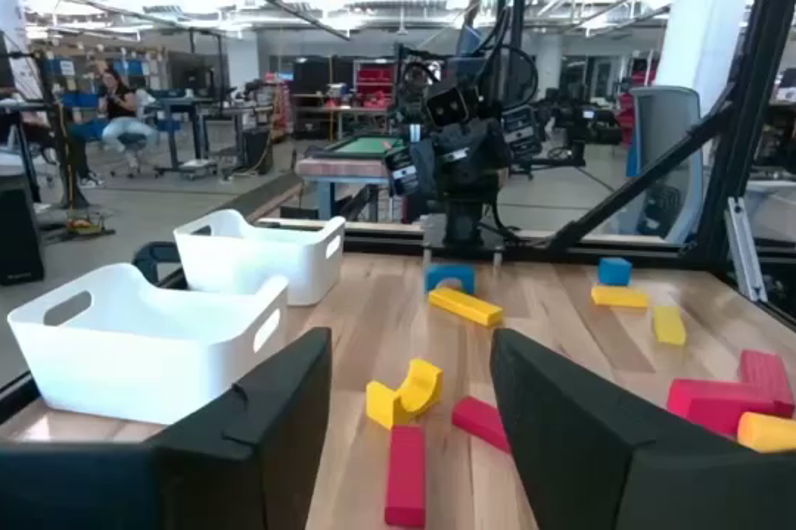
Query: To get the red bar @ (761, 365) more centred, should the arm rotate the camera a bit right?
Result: yes
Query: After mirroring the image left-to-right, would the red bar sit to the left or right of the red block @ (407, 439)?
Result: left
